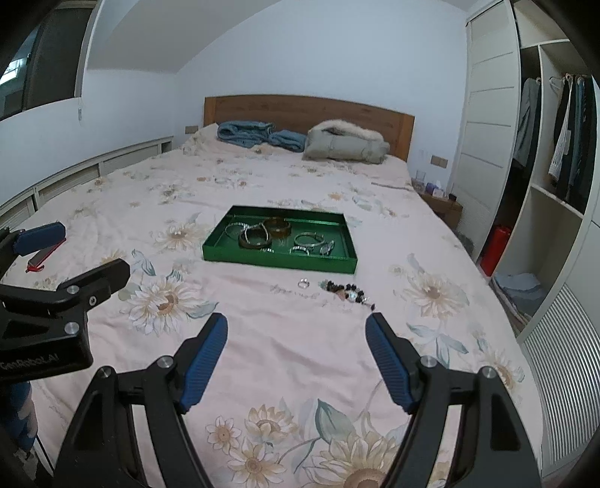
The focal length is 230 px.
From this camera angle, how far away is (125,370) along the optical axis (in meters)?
0.207

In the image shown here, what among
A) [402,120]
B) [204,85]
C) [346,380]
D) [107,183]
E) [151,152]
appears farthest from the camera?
[151,152]

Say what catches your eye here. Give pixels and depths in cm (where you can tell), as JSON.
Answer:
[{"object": "beads", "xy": [346, 291], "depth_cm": 38.6}, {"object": "ring", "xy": [303, 283]}]

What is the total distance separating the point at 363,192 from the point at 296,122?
3.745 ft

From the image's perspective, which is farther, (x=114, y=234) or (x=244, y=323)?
(x=114, y=234)

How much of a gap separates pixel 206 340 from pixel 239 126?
5.742ft

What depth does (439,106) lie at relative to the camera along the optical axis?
1363 millimetres

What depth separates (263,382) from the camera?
23.9cm

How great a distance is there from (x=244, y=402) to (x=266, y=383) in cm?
3.7

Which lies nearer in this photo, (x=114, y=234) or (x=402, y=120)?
(x=114, y=234)

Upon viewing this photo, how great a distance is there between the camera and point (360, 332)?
0.311m

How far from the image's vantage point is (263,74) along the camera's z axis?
1.530 m

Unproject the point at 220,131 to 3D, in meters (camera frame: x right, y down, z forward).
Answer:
(-0.569, -0.900, 1.477)

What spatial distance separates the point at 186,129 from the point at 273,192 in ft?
6.101

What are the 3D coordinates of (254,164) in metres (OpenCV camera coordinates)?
(-0.236, -0.484, 1.193)

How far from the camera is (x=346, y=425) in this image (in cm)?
19.5

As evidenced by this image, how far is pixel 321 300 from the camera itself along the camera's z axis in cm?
36.2

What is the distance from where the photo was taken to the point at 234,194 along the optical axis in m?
0.742
